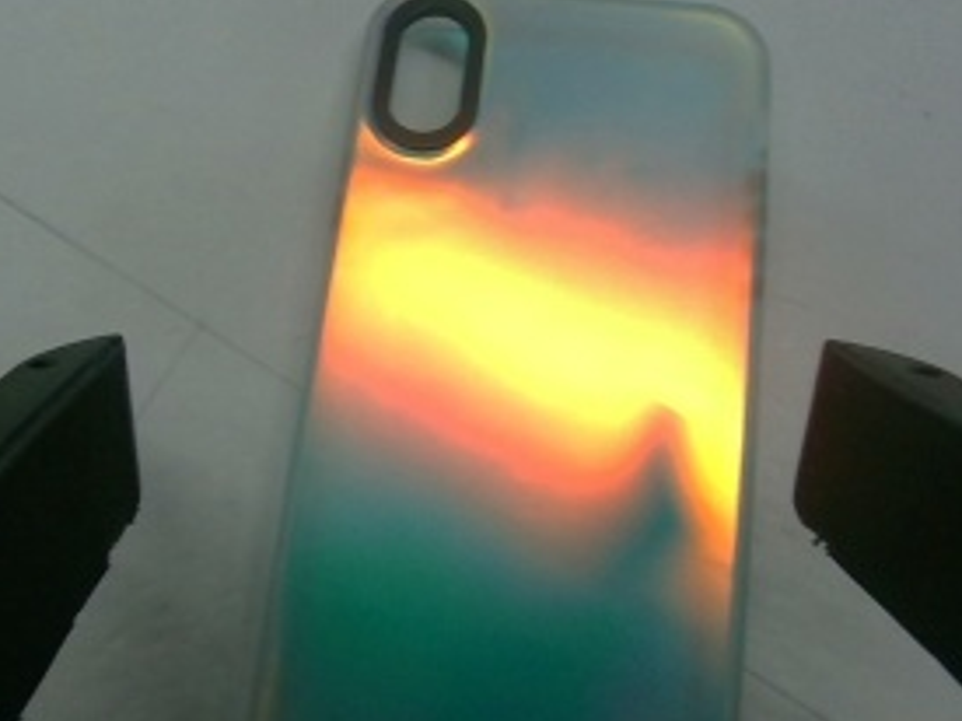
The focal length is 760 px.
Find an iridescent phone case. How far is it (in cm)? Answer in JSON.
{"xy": [543, 390], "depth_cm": 13.2}
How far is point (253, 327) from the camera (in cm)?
14.2
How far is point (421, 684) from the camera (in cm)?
12.5
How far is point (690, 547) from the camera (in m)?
0.126
